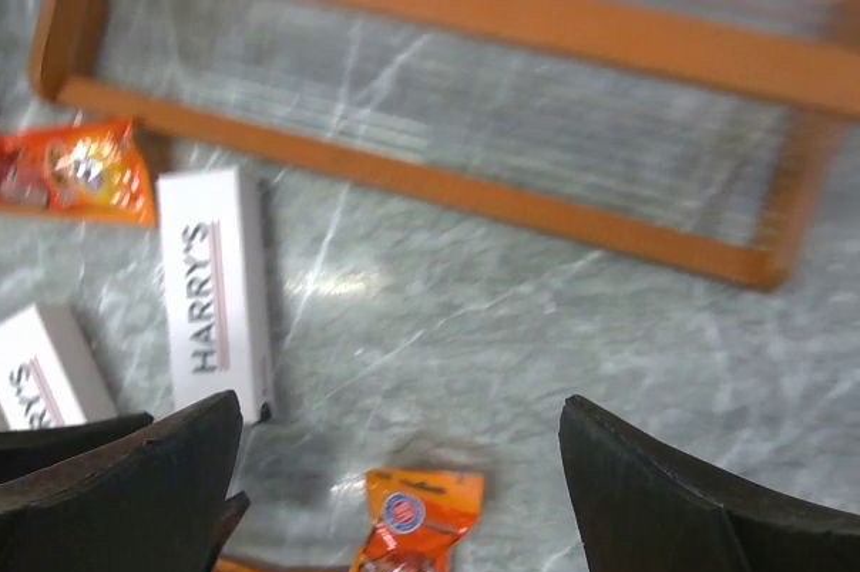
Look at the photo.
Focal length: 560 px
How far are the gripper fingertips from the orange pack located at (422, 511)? 21.7 cm
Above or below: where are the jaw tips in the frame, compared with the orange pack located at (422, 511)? above
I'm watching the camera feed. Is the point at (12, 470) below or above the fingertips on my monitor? below
